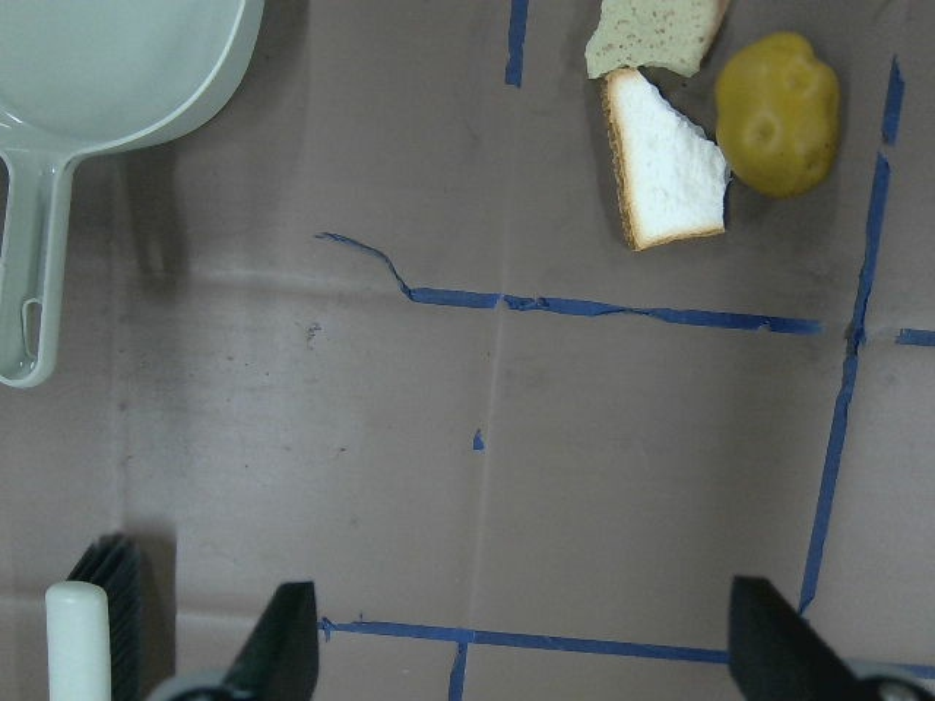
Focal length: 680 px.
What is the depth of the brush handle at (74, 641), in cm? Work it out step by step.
Actual size ≈ 3.9 cm
Opposite edges: (48, 642), (108, 640)
Apparent size = √((108 − 48)² + (642 − 640)²) = 60 px
Distance from the camera = focal length × actual size / apparent size = 680 × 3.9 / 60 = 44.2 cm
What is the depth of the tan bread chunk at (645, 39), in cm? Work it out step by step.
Actual size ≈ 7.3 cm
Opposite edges: (590, 39), (713, 39)
Apparent size = 713 − 590 = 123 px
Distance from the camera = focal length × actual size / apparent size = 680 × 7.3 / 123 = 40.4 cm
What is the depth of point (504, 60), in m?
0.421
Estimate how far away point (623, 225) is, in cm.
43.4
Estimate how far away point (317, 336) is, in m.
0.451
